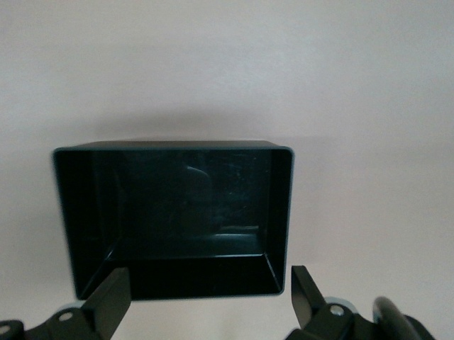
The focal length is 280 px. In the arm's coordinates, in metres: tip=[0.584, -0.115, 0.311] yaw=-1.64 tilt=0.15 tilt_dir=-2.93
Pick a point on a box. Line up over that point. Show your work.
Box: pixel (189, 214)
Where the gripper would land: (212, 161)
Gap right in the picture: about -0.042 m
Gap up in the picture: about -0.093 m
Picture right, in the arm's axes = (cos(yaw), sin(yaw)) = (cos(-1.64), sin(-1.64)) = (-0.069, -0.998)
Picture up, in the arm's axes = (-sin(yaw), cos(yaw)) = (0.998, -0.069)
Move = gap right * picture right + gap up * picture up = -0.042 * (-0.069, -0.998) + (-0.093) * (0.998, -0.069) = (-0.090, 0.048) m
New position = tip + move = (0.584, -0.115) + (-0.090, 0.048) = (0.494, -0.067) m
Distance to move = sqrt((-0.090)^2 + 0.048^2) = 0.102 m
Lined up already (within 0.02 m)? 0.102 >= 0.02, so no
